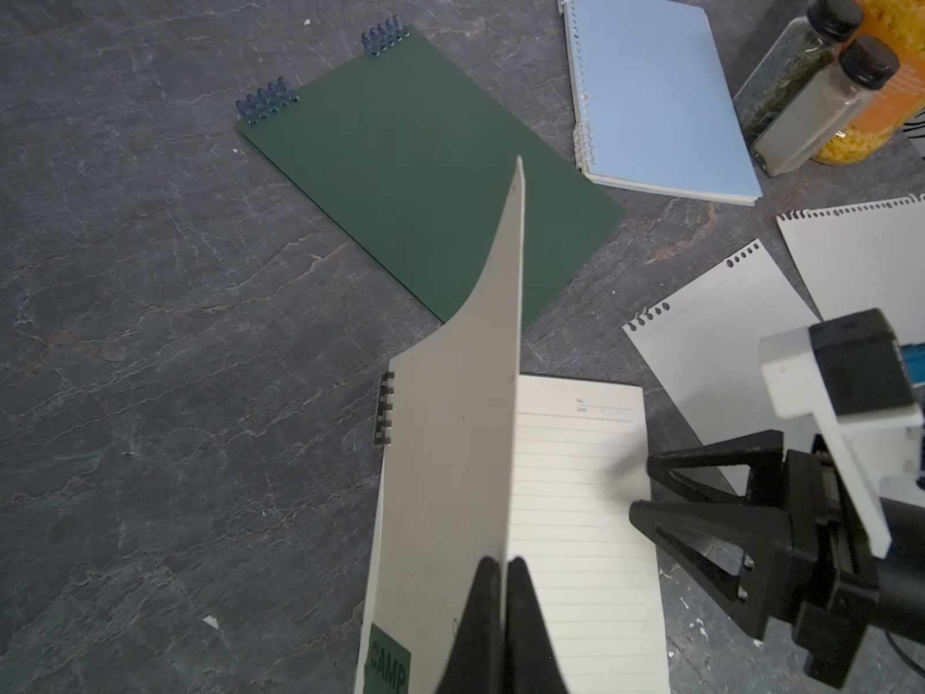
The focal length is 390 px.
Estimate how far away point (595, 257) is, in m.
0.327
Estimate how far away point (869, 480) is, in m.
0.179
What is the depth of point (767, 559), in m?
0.179
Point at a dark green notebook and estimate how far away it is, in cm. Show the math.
Pixel: (397, 143)
Opposite edges: (321, 76), (560, 290)
Size in pixels = √((560 - 321)² + (290 - 76)²) = 321 px
Physical size ≈ 26.4 cm
Distance = focal length × physical size / size in pixels = 390 × 26.4 / 321 = 32.1 cm
